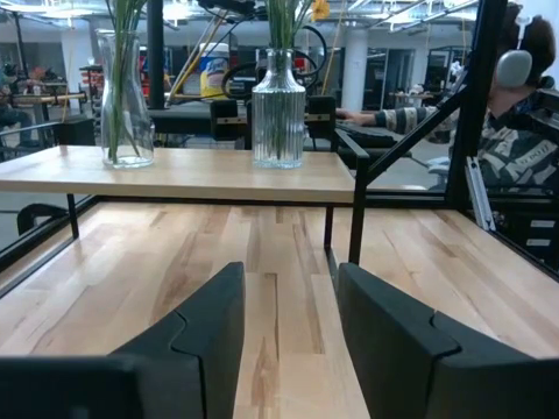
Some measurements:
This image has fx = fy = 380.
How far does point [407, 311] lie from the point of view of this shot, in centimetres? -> About 7.5 cm
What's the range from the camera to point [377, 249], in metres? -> About 0.475 m
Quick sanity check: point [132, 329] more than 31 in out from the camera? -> No
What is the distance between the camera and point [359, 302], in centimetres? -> About 8.9 cm
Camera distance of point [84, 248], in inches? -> About 17.5 in
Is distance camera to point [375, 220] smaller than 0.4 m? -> No
